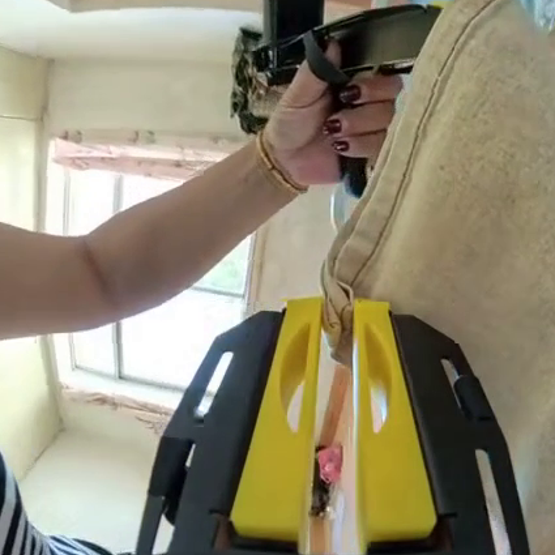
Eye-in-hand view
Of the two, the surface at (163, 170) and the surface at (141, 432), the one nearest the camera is the surface at (163, 170).
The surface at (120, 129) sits 266 centimeters from the camera.
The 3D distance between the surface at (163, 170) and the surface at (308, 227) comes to 117 centimeters.
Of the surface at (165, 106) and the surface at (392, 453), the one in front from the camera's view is the surface at (392, 453).
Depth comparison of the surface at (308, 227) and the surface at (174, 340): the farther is the surface at (174, 340).
